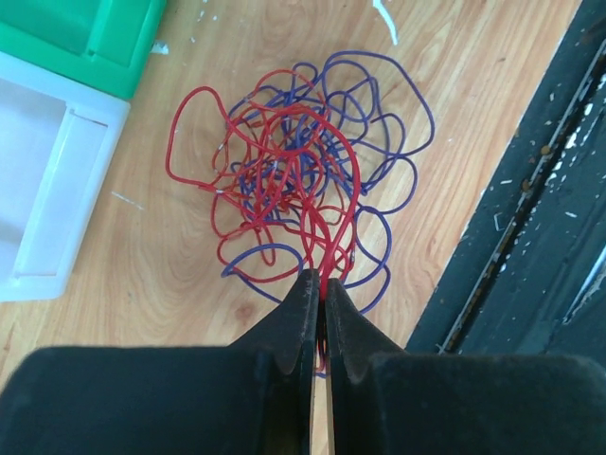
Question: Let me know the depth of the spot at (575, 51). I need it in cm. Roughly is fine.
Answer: approximately 26 cm

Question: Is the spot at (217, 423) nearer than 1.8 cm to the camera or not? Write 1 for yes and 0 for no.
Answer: 0

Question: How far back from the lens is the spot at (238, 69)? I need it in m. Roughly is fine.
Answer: approximately 0.25 m

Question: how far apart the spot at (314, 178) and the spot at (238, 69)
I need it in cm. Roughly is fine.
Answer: approximately 8 cm

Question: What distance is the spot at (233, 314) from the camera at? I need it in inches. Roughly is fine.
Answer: approximately 11 in

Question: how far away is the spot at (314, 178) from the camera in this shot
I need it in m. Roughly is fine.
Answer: approximately 0.26 m

